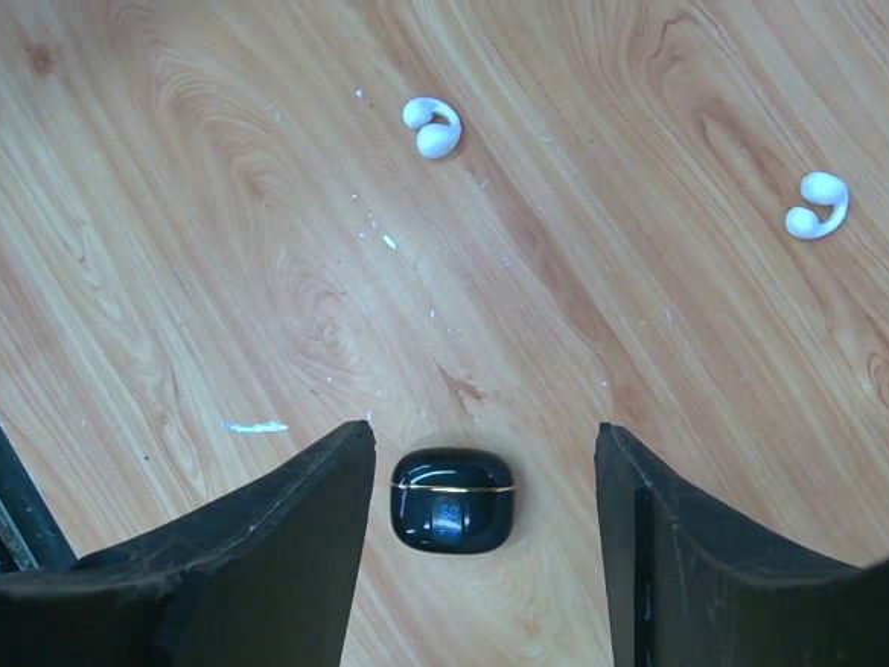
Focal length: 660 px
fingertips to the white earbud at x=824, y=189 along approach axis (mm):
145
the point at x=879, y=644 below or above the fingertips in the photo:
below
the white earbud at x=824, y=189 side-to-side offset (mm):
right by 138
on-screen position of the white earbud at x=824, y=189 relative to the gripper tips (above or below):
above
